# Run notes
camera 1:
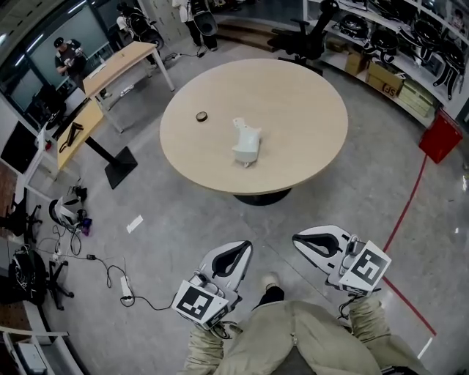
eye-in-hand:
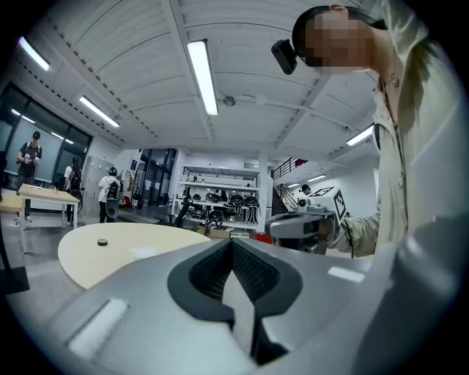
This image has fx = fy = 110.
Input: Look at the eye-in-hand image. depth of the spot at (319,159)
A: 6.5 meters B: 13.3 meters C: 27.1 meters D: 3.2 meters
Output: D
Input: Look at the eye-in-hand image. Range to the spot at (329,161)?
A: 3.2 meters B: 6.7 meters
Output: A
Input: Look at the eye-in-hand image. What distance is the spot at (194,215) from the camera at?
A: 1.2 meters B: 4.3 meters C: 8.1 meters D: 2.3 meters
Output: D
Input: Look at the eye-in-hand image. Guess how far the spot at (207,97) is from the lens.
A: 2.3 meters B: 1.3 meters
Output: B
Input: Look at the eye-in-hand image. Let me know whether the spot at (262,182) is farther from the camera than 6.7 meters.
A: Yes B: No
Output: B
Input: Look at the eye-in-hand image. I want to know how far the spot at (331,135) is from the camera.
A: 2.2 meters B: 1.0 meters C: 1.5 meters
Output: A
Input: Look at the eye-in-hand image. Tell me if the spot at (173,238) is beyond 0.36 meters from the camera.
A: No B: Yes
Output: B
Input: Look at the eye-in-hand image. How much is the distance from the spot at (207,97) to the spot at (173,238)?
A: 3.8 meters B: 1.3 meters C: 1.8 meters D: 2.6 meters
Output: C
